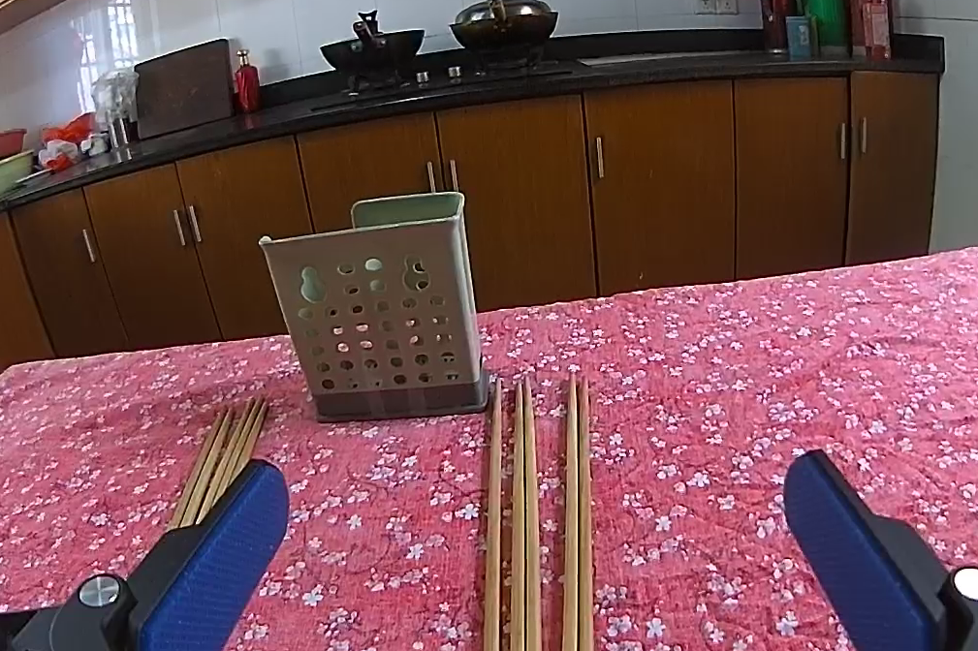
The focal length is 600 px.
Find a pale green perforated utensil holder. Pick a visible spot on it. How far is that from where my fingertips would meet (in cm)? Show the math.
Where the fingertips would meet: at (543, 454), depth: about 12.9 cm
Pale green perforated utensil holder: at (384, 319), depth: about 38.9 cm
Ahead = object depth - fingertip depth = 38.9 - 12.9 = 26.0 cm
Right of the fingertips: about -10.3 cm
Down from the fingertips: about -1.7 cm
Distance = sqrt(ahead^2 + right^2 + down^2) = sqrt(26.0^2 + (-10.3)^2 + (-1.7)^2) = 28.0 cm
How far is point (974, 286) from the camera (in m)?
0.509
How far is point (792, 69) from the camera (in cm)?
150.4
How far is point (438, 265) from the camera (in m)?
0.374
